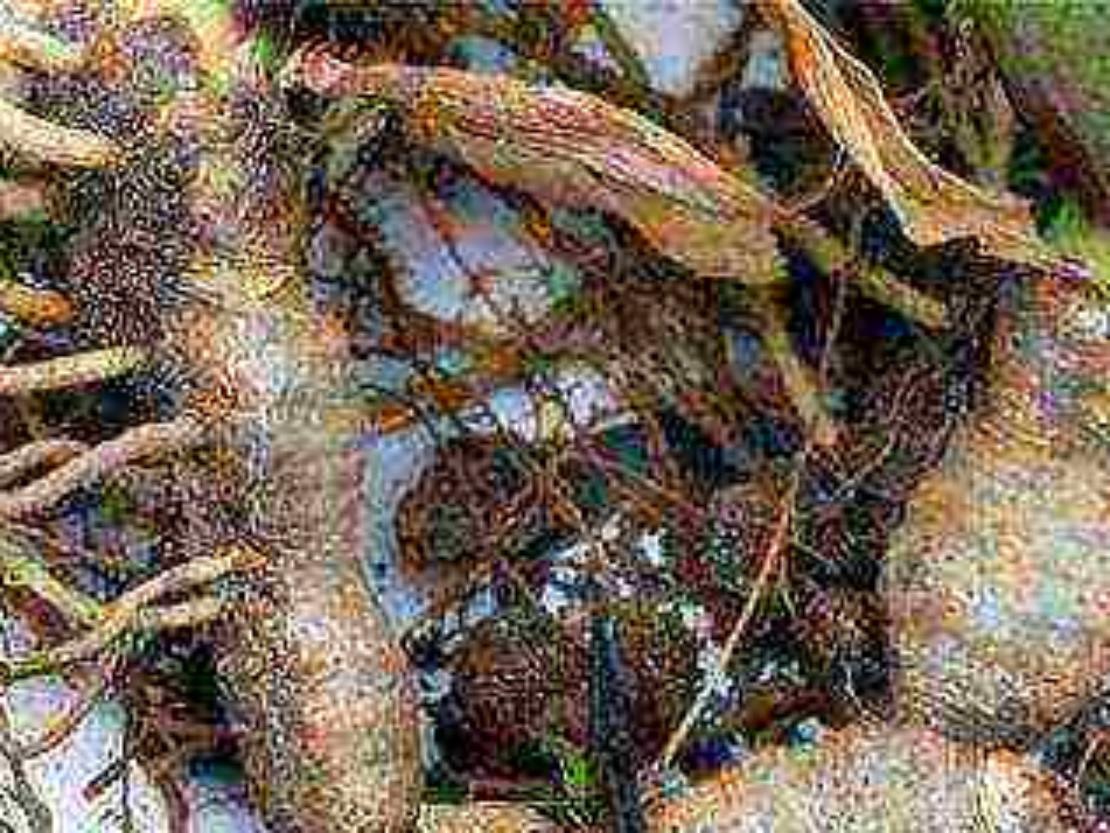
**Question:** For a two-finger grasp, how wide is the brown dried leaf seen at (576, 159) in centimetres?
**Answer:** 1.5 cm

